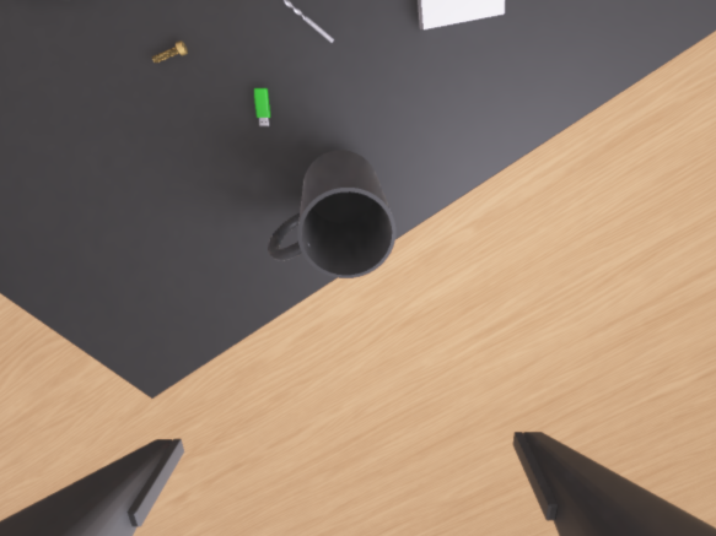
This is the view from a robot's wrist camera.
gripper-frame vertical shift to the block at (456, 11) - up: 16.8 centimetres
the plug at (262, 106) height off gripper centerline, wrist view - up: 10.1 centimetres
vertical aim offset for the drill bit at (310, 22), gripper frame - up: 16.2 centimetres
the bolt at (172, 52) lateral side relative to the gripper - left
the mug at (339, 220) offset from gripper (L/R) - left: 2.5 centimetres
